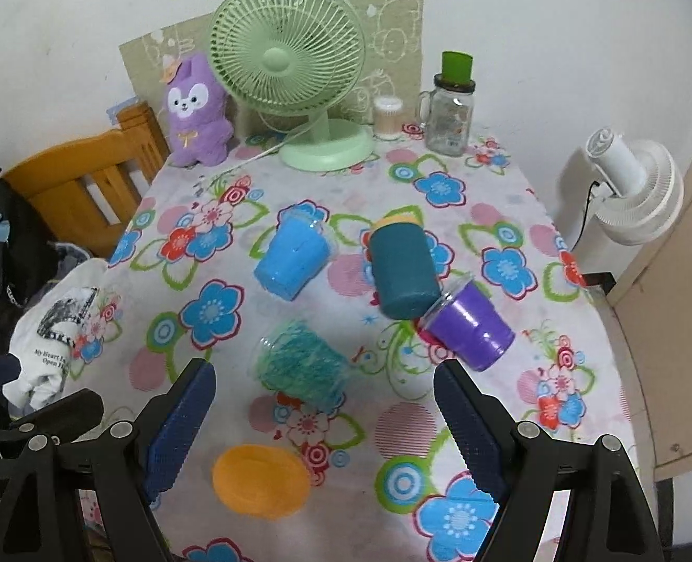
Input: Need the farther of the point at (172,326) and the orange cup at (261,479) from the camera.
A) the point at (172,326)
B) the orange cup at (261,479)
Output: A
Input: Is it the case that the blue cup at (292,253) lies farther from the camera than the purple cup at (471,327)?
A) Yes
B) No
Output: A
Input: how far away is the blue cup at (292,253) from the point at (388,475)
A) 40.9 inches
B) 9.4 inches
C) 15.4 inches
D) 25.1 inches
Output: B
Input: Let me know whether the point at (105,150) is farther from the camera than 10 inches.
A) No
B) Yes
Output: B
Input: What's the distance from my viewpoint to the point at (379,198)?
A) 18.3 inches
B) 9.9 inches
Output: A
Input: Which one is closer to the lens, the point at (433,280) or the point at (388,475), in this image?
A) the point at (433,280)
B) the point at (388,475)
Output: B
